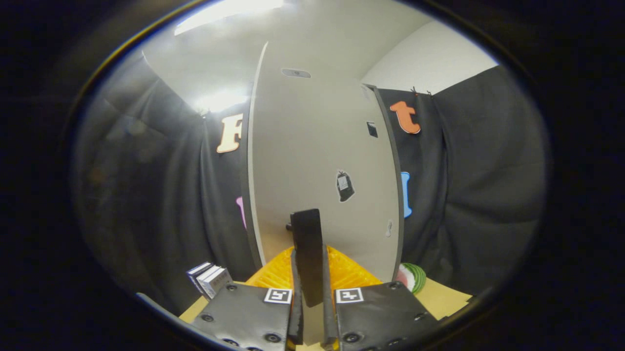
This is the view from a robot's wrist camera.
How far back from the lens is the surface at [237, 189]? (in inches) around 31.3 inches
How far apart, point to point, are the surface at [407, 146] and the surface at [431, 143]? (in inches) around 7.6 inches
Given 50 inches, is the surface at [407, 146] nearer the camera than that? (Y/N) Y
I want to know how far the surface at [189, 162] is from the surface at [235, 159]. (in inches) around 12.4 inches
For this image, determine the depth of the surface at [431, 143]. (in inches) around 30.7 inches
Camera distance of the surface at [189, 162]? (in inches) around 28.8 inches
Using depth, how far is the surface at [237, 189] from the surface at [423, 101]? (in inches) around 53.9 inches
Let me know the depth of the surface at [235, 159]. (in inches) around 32.1 inches
